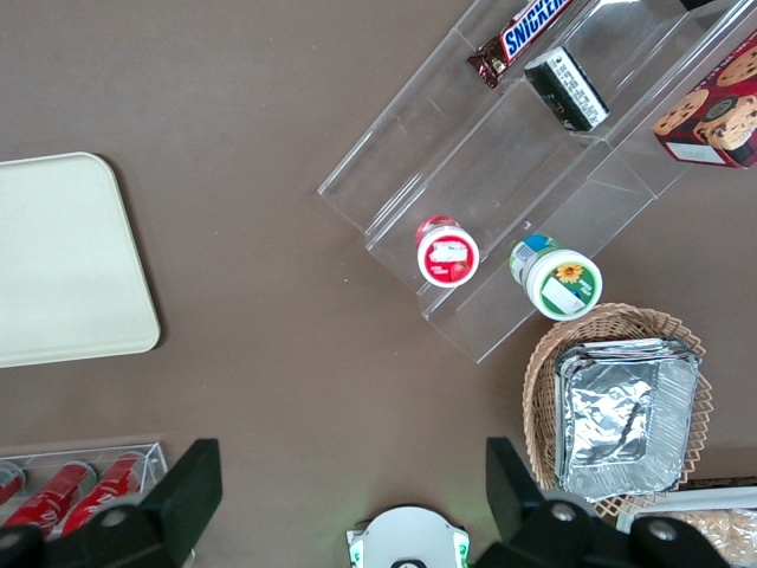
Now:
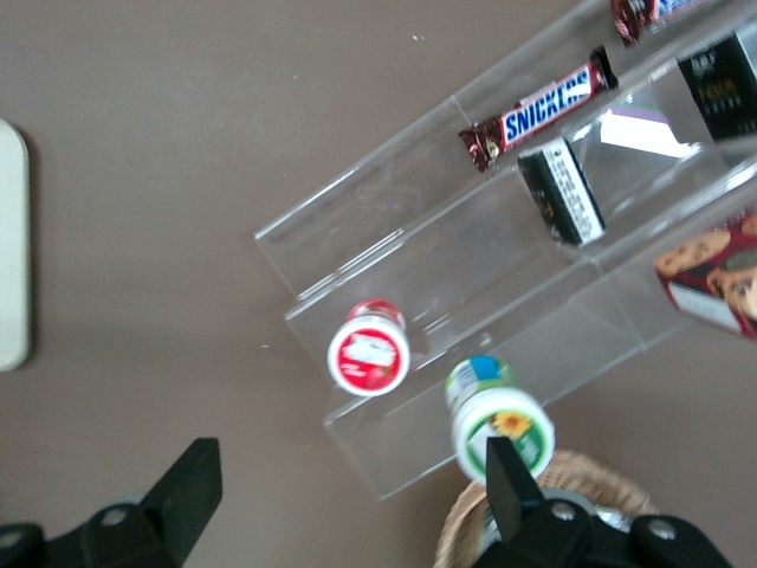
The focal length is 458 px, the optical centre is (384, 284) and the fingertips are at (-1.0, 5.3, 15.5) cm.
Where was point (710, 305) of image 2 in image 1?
[700, 151]
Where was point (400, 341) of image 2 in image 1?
[469, 239]
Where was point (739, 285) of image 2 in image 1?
[717, 130]
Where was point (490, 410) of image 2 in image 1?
[552, 267]
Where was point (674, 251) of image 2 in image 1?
[667, 114]
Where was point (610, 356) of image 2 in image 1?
[631, 211]
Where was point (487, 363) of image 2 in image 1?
[538, 239]
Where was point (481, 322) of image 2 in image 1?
[525, 210]
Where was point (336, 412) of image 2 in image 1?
[431, 306]
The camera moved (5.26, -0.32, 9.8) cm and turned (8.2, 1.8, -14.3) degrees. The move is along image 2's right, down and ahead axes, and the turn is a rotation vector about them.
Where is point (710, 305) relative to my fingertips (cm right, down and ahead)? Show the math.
Match in image 1: (700, 151)
Lens distortion: small, but the point shifts too little to triangulate reliably
Estimated depth ~ 26.6 cm
Right of the camera ~ 19.2 cm
Down from the camera ~ 1.2 cm
Offset = (right, down, depth) - fingertips = (19.2, 1.2, 26.6) - (-1.0, 5.3, 15.5) = (20.2, -4.1, 11.1) cm
Would the fingertips close on that exact spot? no
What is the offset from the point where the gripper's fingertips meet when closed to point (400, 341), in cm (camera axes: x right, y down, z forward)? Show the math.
Match in image 1: (469, 239)
Lens distortion: small
Corrected for the turn = (469, 239) rotated by (-8.2, -1.8, 14.3) degrees = (455, 325)
Parallax in x = 455 - 400 = 55 px
Pixels from centre = 455 - 384 = 71 px
Depth = (focal length * move right - pixels from centre * move ahead) / parallax = (458 * 5.26 - 71 * 9.8) / 55 = (2409.08 - 695.8) / 55 = 1713.28 / 55 = 31.2 cm
Right of the camera = (x - centre x) * depth / focal length = (400 - 384) * 31.2 / 458 = 1.1 cm
Down from the camera = (y - centre y) * depth / focal length = (341 - 284) * 31.2 / 458 = 3.9 cm
Offset = (right, down, depth) - fingertips = (1.1, 3.9, 31.2) - (-1.0, 5.3, 15.5) = (2.1, -1.4, 15.7) cm
Would the fingertips close on that exact spot? no
